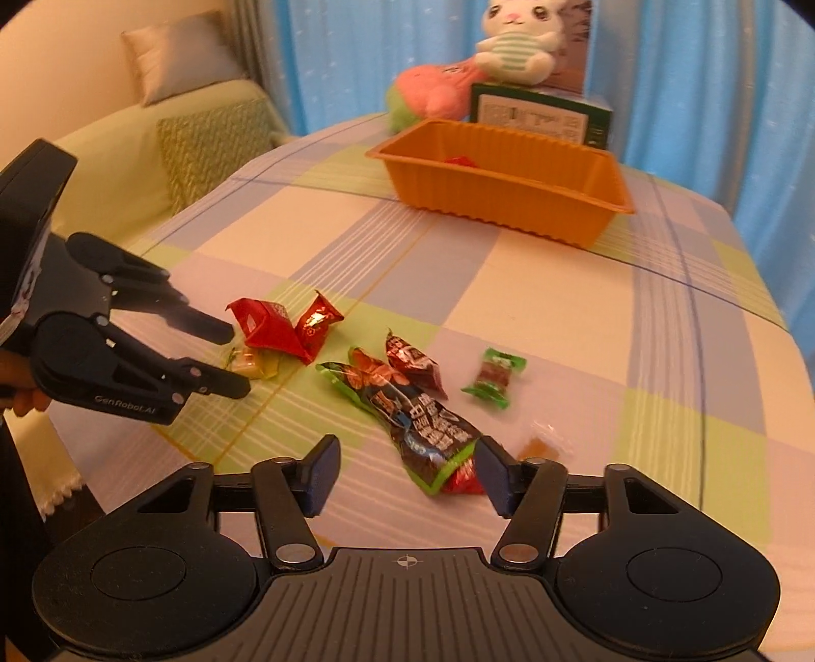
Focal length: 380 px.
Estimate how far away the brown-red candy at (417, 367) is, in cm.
23.3
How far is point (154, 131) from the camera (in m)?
0.913
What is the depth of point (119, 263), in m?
0.187
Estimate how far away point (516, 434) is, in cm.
22.0
